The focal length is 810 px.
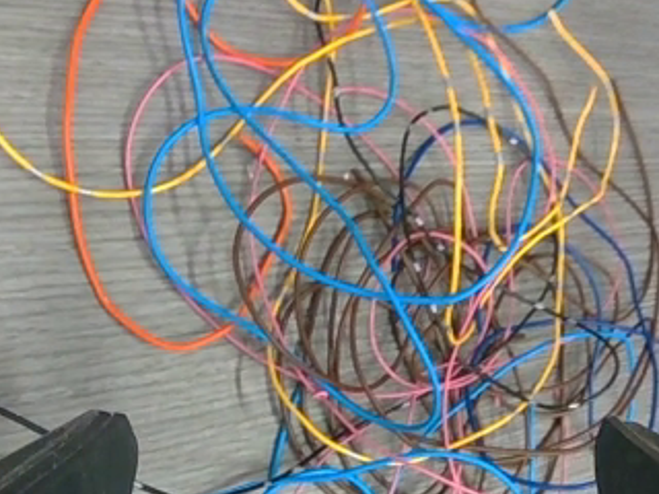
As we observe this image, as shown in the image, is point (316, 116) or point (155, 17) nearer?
point (155, 17)

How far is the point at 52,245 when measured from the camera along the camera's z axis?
0.221 metres

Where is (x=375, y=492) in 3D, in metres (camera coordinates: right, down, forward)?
(0.016, 0.083, 0.267)

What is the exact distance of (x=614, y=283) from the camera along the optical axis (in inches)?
13.14

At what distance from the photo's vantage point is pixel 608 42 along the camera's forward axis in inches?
13.40

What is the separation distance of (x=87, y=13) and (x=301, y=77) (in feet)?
0.219

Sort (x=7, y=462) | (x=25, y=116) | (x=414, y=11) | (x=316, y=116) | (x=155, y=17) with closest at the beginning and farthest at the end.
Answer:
1. (x=7, y=462)
2. (x=25, y=116)
3. (x=155, y=17)
4. (x=316, y=116)
5. (x=414, y=11)

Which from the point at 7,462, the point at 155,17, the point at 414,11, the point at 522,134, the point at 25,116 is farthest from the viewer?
the point at 522,134

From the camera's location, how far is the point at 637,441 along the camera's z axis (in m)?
0.123

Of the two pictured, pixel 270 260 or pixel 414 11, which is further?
pixel 414 11

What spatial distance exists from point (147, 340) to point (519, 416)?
148 millimetres

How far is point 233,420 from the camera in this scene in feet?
0.799

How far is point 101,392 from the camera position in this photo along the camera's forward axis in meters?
0.224

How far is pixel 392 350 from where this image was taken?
0.273 metres

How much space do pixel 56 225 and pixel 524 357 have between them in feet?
0.535

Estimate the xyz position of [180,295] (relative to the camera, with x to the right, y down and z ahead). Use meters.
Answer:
(-0.043, 0.014, 0.238)

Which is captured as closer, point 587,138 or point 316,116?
point 316,116

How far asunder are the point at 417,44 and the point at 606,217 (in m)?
0.112

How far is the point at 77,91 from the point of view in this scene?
22.8 centimetres

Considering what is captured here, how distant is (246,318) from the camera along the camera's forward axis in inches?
9.77

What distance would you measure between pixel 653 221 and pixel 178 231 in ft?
0.712

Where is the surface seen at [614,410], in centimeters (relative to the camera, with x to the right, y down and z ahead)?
(11.2, 6.4, 30.6)
